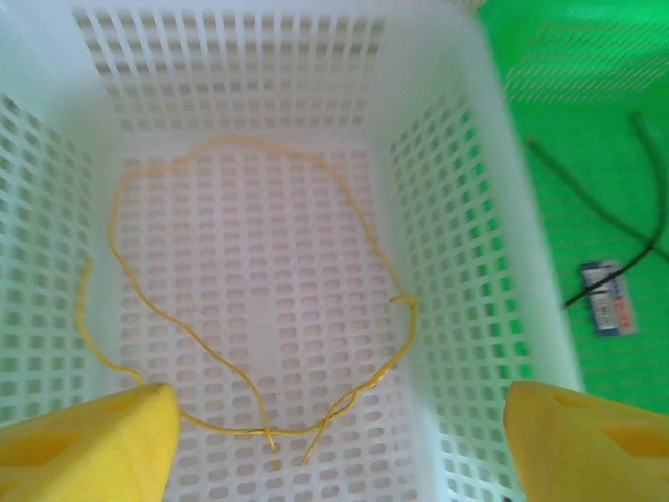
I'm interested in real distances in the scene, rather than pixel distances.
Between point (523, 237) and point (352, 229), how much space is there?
0.390 ft

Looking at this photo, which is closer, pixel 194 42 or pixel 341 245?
pixel 194 42

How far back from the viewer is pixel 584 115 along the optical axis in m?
0.343

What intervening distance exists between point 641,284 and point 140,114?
0.381m

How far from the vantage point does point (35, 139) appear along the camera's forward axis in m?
0.210

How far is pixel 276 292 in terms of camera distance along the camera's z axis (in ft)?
0.872

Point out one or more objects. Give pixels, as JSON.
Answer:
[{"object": "yellow cable", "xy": [243, 141]}]

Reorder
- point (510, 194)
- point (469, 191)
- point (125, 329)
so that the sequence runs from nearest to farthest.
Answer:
point (510, 194) < point (469, 191) < point (125, 329)

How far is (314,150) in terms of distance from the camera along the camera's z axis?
296 mm

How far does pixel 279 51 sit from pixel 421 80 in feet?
0.282

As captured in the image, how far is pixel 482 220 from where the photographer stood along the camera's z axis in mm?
215

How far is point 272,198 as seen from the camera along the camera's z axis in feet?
0.928

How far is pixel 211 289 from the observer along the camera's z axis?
26.0 centimetres

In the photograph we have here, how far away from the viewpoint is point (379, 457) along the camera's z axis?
0.249 m

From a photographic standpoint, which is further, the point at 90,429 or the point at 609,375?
the point at 609,375

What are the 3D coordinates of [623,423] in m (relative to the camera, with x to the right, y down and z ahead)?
(0.050, 0.030, 0.071)

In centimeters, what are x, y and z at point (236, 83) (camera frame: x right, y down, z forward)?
(-6.2, -10.5, 25.6)

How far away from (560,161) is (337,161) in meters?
0.185
